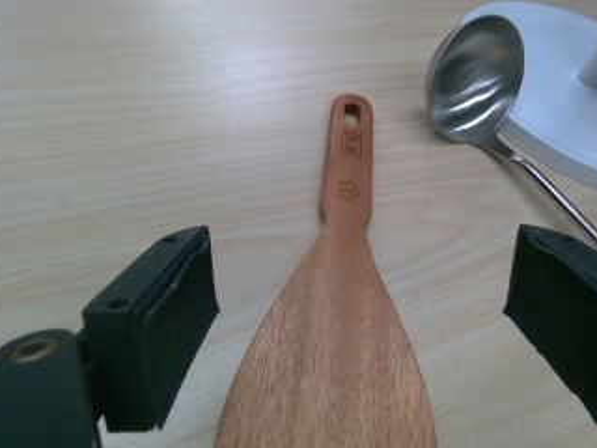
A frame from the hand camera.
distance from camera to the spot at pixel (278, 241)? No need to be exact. 18 cm
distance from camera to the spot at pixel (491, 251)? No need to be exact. 20 cm
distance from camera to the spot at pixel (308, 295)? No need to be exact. 16 cm
